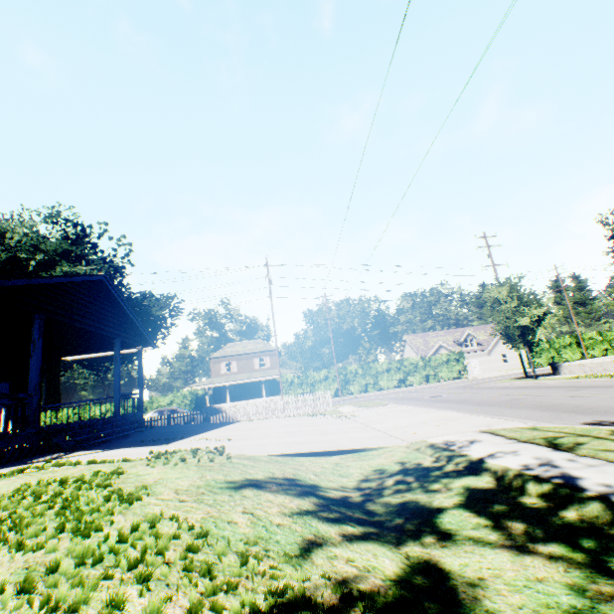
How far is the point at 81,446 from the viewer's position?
31.3ft

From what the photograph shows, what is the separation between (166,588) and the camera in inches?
80.8

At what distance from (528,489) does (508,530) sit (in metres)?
1.17

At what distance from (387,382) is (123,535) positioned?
120ft

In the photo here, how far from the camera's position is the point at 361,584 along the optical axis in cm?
237

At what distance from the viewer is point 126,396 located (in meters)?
15.0

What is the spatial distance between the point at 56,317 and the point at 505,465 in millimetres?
13080

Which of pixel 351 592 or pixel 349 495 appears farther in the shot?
pixel 349 495

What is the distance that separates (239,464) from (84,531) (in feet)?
9.53

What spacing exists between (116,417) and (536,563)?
1510cm

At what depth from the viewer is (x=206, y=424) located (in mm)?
15521

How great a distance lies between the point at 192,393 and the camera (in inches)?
1408

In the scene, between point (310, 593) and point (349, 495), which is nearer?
point (310, 593)

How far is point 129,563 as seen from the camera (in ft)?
7.09

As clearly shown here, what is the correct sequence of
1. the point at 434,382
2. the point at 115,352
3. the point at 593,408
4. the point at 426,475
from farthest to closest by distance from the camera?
1. the point at 434,382
2. the point at 115,352
3. the point at 593,408
4. the point at 426,475

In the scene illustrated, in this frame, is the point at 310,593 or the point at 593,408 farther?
the point at 593,408

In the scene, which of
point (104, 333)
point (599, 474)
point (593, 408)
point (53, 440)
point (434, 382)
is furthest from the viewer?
point (434, 382)

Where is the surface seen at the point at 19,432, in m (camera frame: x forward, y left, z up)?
(8.57, 7.74, -3.41)

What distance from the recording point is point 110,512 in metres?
2.97

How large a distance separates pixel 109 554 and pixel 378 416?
1246 centimetres

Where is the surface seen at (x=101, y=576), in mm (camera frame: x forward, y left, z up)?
(1946, 1261, -1665)

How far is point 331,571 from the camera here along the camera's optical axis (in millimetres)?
2491

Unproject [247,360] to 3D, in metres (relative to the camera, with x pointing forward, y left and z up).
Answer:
(48.41, 9.00, -8.28)
